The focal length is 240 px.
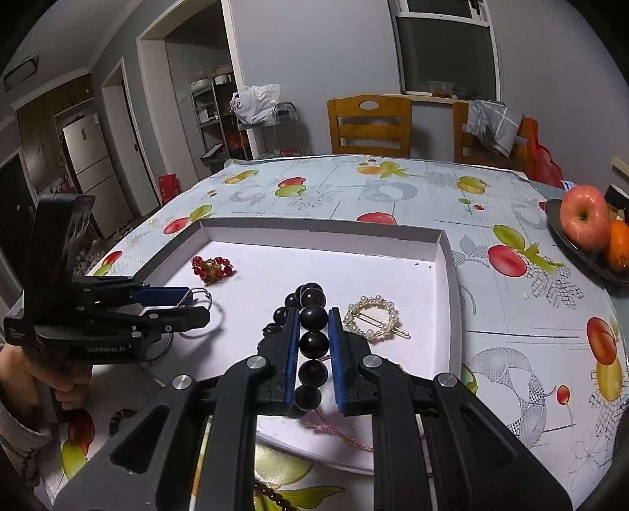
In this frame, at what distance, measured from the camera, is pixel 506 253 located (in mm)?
211

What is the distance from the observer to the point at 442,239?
18.9 cm

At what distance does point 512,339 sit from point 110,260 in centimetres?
58.0

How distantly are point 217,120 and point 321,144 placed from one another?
58.94 inches

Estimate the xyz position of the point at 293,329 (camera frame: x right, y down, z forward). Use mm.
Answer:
(-8, 31, 100)

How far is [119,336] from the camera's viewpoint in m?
0.105

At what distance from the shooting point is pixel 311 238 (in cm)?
25.3

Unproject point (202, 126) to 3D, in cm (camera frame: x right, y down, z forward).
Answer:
(-118.0, -141.9, 214.7)

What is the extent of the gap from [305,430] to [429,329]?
113 mm

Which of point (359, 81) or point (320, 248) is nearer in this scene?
point (320, 248)

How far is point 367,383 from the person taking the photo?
0.069 m

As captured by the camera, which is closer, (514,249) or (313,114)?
(514,249)

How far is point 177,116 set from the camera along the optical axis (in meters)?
1.877

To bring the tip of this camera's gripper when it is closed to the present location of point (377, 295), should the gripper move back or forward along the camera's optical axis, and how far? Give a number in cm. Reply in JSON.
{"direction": "forward", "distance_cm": 5.7}

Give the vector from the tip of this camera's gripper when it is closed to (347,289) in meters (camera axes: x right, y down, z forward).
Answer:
(0.030, -0.010, 0.080)

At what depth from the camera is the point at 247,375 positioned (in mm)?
67

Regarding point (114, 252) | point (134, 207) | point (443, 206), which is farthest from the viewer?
point (134, 207)

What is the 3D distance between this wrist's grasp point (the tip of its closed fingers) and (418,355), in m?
0.081

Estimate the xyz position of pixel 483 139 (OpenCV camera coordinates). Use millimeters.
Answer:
(722, -498, 733)

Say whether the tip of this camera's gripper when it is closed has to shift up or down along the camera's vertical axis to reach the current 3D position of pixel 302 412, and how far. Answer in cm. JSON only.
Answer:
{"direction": "down", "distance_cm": 5.2}

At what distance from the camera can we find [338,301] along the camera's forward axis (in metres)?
0.200

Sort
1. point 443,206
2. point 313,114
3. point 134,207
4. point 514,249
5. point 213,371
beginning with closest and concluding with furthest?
point 213,371
point 514,249
point 443,206
point 313,114
point 134,207

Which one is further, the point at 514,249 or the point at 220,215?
the point at 220,215

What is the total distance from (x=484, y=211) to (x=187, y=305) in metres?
0.399

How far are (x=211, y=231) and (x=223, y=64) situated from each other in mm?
3094

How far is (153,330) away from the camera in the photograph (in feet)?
0.443

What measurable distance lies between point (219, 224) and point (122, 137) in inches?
134.27
